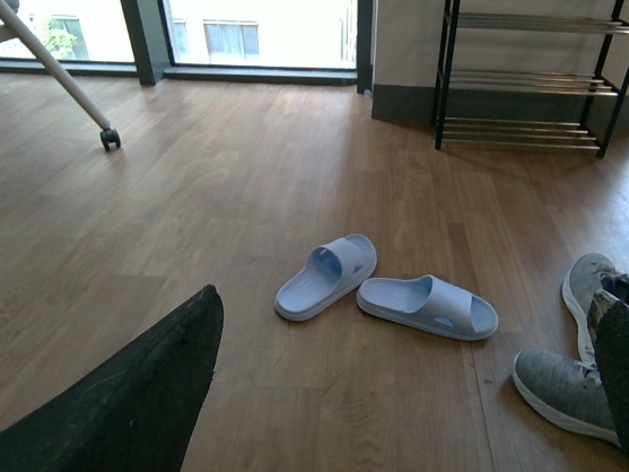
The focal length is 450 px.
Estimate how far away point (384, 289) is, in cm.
75.7
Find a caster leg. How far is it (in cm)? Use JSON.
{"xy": [108, 136], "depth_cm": 128.6}
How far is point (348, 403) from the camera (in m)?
0.611
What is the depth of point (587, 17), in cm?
125.9
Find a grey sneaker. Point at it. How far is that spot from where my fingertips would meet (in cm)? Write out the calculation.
Where the fingertips would meet: at (400, 302), depth ≈ 10.2 cm
Grey sneaker: at (560, 386), depth ≈ 59.2 cm
Ahead = object depth - fingertip depth = 59.2 - 10.2 = 49.0 cm
Right of the fingertips ≈ 25.6 cm
Down from the fingertips ≈ 21.6 cm
Straight-line distance = sqrt(ahead^2 + right^2 + down^2) = sqrt(49.0^2 + 25.6^2 + 21.6^2) = 59.4 cm
